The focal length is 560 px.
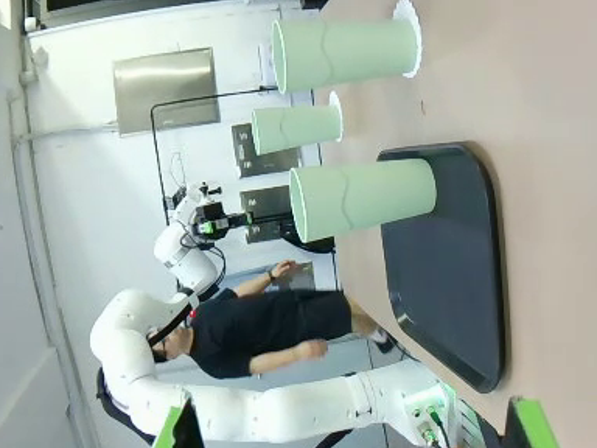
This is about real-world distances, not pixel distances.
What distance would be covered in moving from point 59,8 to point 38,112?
85.8cm

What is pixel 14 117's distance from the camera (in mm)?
3819

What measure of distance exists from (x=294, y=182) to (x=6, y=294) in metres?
3.33

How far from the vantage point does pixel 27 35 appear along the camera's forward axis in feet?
13.12

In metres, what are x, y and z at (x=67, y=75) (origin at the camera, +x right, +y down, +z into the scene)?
(-1.818, -1.175, 4.087)

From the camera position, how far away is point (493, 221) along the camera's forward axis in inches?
19.75

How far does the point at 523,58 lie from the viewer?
1.384 ft

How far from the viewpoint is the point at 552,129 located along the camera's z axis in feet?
1.31

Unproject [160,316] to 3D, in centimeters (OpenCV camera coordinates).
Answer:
(-32.3, 21.2, 127.9)

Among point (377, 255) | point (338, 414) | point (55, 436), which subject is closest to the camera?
point (377, 255)

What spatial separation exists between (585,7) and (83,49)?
4.39m

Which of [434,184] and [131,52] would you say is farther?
[131,52]

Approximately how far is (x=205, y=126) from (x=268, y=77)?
62.4 cm

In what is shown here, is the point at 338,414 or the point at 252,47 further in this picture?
the point at 252,47

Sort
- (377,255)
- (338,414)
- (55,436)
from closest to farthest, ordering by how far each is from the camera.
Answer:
(377,255) → (338,414) → (55,436)

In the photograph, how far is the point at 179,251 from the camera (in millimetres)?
1359

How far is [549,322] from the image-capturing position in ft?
1.45

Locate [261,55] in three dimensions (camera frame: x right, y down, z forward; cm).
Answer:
(-30.1, -133.5, 433.3)

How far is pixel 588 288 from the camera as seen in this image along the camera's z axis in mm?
380

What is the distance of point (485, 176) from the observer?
0.50 m

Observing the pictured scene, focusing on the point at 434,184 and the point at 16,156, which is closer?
the point at 434,184

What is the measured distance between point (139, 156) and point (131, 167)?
10.2 cm

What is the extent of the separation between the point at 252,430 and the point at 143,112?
3.58m
